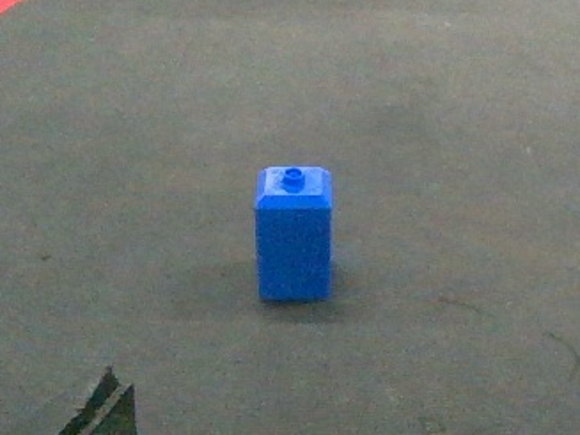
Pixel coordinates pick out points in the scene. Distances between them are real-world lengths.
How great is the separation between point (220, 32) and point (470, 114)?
383 mm

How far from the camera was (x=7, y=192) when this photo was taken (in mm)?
580

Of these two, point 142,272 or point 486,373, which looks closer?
point 486,373

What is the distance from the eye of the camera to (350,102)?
735mm

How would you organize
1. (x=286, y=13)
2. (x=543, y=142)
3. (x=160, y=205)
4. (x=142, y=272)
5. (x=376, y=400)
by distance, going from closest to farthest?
(x=376, y=400), (x=142, y=272), (x=160, y=205), (x=543, y=142), (x=286, y=13)

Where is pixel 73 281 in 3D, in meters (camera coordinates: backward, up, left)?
(-0.474, -0.041, 0.136)

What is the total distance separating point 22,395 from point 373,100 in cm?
46.8

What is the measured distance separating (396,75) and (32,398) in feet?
1.810

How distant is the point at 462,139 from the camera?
2.145 feet

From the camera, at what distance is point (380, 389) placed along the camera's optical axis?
1.250 ft

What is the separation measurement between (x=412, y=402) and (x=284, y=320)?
0.320 ft

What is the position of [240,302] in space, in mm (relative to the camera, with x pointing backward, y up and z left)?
(-449, -53, 30)

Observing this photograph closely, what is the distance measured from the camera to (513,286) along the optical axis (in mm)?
455

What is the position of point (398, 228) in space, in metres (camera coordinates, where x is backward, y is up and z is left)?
(-0.520, -0.008, -0.080)

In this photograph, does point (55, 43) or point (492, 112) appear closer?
point (492, 112)

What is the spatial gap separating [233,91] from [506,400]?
0.486 metres

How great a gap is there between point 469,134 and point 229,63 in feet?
1.026

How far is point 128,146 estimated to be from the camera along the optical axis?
2.132 feet

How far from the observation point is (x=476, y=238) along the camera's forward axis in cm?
50.6

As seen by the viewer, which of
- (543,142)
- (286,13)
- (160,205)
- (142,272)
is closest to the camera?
(142,272)

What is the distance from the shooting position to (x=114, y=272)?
1.577ft

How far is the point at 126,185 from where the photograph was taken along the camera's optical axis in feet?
1.921

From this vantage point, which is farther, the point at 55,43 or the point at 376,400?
the point at 55,43
